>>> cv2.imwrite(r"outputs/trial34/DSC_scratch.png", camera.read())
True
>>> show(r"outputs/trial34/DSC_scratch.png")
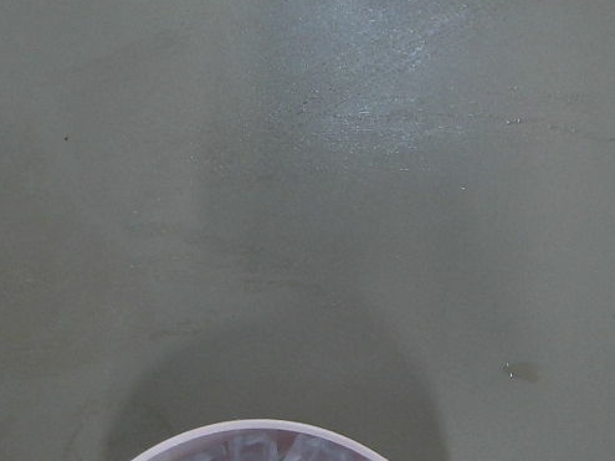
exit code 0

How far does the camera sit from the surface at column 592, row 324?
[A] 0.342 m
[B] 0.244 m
A
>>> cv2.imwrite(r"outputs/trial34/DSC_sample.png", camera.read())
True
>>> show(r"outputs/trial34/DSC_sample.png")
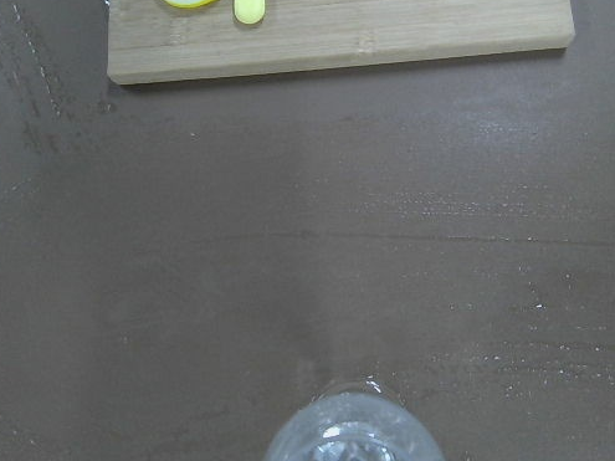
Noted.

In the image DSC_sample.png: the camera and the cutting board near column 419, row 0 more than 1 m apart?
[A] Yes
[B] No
B
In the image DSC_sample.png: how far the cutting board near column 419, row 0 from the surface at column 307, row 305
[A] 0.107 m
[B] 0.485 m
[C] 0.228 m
C
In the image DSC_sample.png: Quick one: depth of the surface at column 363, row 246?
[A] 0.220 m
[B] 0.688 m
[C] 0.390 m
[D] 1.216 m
C
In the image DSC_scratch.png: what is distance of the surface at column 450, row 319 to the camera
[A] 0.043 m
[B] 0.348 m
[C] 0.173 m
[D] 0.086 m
B
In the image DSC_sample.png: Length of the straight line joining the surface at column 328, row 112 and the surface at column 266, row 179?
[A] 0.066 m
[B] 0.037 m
A
